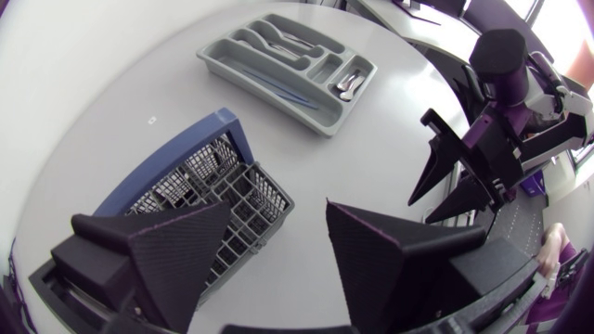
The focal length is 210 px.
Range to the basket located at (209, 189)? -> Looks like 20.3cm.
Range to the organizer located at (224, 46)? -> Looks like 45.8cm.
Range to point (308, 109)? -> Looks like 42.5cm.
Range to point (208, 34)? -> Looks like 54.9cm.
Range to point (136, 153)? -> Looks like 34.3cm.
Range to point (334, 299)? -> Looks like 25.9cm.
